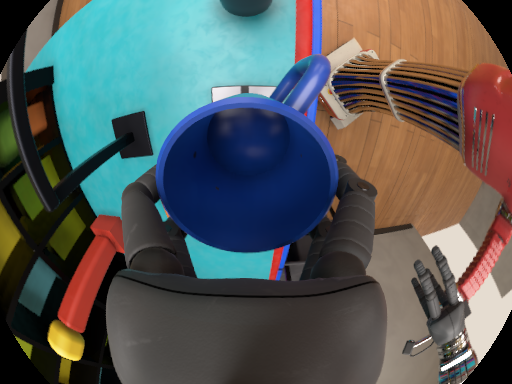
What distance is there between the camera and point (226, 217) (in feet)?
0.398

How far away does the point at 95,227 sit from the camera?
450 mm

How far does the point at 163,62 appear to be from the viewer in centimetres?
25.1

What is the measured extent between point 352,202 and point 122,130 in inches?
19.45

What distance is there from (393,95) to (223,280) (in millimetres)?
790

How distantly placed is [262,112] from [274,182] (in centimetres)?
6.3

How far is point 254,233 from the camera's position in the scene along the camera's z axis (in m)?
0.114

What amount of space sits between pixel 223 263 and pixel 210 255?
7.6cm

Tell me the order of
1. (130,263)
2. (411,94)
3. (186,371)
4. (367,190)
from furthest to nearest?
(411,94), (367,190), (130,263), (186,371)

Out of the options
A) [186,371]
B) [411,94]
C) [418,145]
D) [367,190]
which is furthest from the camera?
[418,145]

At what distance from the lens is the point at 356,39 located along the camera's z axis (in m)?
0.726

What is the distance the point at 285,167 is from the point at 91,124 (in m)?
0.562

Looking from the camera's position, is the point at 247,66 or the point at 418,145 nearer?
the point at 247,66

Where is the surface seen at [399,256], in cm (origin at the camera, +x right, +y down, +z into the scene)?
(185.8, 83.5, 152.8)

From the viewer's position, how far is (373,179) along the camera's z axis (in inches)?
57.17

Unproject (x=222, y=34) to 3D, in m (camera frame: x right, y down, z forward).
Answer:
(-0.067, -0.313, 0.230)

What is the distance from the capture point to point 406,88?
0.338m

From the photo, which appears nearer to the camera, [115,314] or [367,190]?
[115,314]

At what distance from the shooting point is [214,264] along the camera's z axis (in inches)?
26.77

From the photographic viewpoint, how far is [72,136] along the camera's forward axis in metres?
0.307

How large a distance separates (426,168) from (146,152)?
263.6 centimetres

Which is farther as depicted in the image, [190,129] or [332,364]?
[190,129]

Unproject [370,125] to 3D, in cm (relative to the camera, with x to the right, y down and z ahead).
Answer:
(97.0, -56.4, 113.4)
